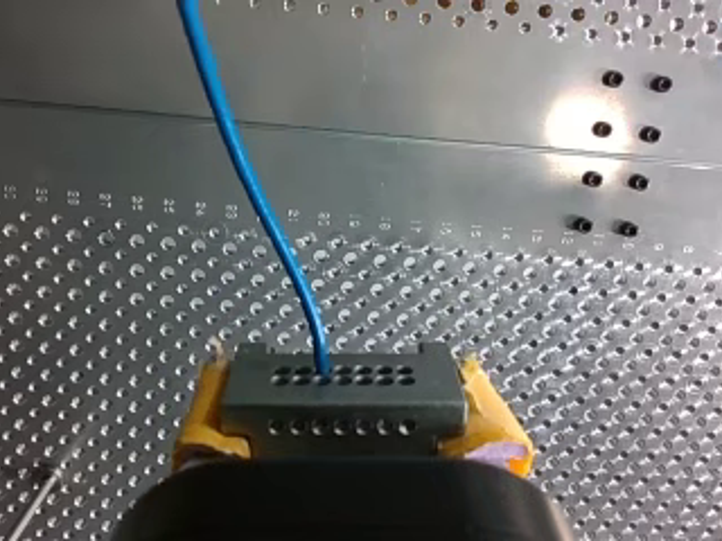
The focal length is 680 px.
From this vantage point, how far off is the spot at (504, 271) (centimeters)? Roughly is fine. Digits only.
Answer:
46
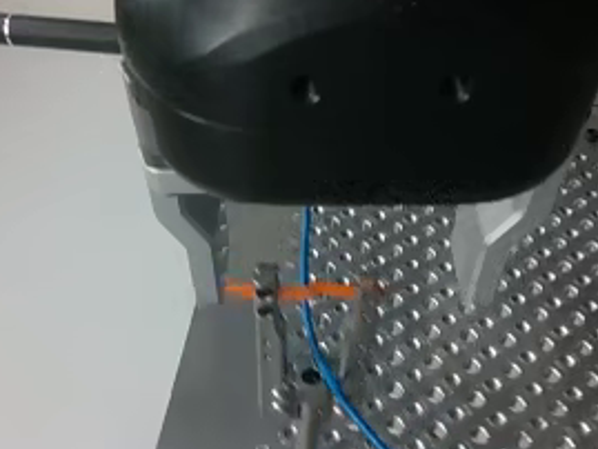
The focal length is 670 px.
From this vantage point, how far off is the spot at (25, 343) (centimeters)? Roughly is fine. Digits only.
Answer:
108
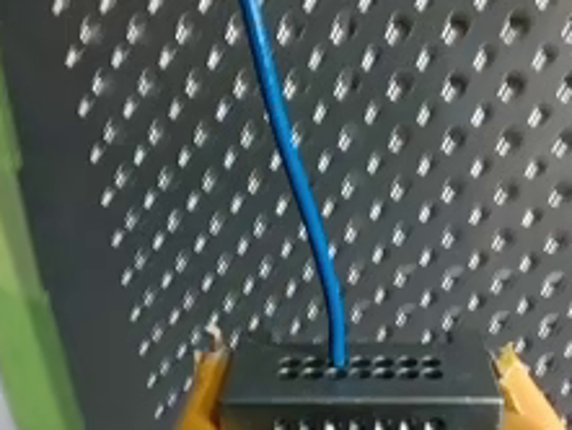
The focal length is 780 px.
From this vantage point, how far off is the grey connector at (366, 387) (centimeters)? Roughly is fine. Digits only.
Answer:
11
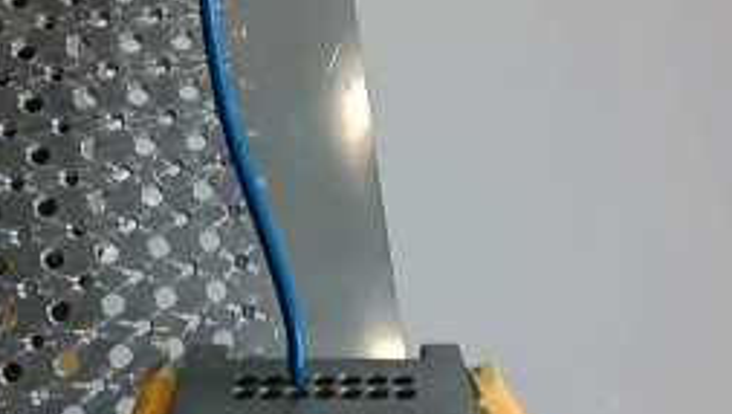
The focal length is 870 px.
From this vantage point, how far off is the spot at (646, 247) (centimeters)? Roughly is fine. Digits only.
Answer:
100
